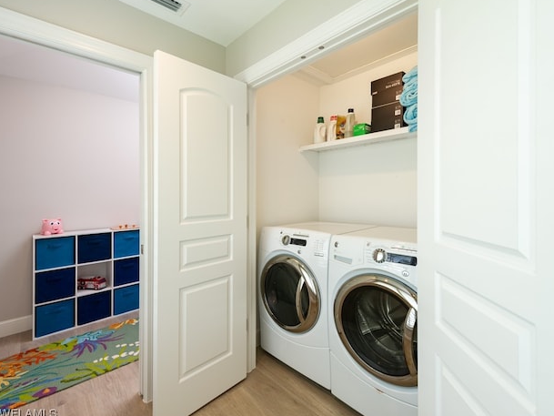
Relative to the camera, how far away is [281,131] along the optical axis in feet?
7.47

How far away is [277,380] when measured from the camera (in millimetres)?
1809

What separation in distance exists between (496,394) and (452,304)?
21 cm

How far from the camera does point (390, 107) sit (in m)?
1.84

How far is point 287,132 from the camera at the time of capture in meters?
2.32

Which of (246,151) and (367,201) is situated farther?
(367,201)

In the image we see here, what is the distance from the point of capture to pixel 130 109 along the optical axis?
3.15 metres

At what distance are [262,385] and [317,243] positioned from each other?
105 cm

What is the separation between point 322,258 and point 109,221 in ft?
8.77

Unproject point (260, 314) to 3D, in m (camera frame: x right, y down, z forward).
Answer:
(-0.13, 0.85, 2.07)

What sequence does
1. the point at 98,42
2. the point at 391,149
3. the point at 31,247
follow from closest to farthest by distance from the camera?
the point at 98,42 → the point at 391,149 → the point at 31,247

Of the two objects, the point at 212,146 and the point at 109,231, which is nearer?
the point at 212,146

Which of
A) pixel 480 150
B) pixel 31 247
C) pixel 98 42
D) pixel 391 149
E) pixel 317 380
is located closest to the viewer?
pixel 480 150

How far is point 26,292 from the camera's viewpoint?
255 centimetres

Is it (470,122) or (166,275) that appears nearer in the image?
(470,122)

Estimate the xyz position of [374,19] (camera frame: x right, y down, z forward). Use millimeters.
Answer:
(437, -845, 1137)

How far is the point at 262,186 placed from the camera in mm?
2138

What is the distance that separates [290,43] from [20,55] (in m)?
2.28

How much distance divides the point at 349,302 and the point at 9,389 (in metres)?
2.29

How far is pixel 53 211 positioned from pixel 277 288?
2.50m

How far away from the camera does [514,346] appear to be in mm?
533

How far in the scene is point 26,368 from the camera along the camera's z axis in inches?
77.1

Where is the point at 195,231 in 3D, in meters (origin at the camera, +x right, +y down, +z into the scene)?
(-0.48, 0.14, 1.51)
